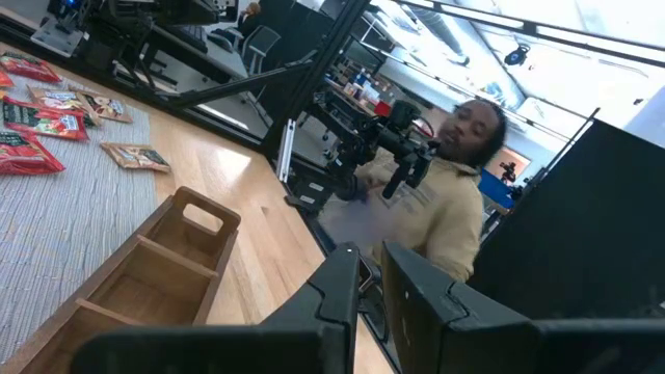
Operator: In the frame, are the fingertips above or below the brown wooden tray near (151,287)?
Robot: above
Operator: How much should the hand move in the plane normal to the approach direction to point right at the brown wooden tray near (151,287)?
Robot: left by 6.7 inches and down by 4.8 inches
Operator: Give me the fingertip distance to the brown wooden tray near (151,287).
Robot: 10.0 inches
